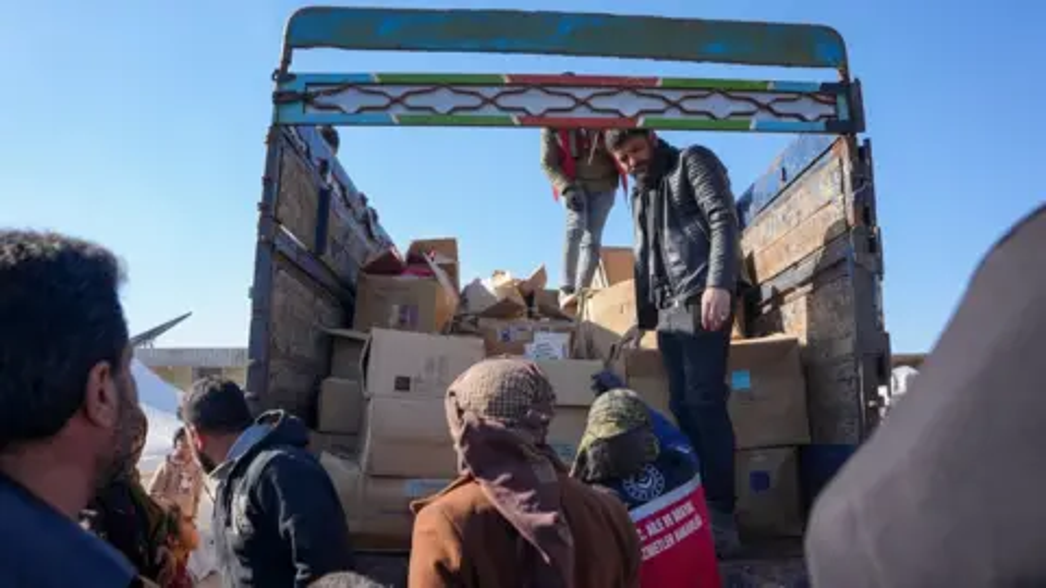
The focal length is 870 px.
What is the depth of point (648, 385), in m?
3.799
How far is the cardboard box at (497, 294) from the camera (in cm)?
474.6
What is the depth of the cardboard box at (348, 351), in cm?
407.0
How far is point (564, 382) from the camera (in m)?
3.488
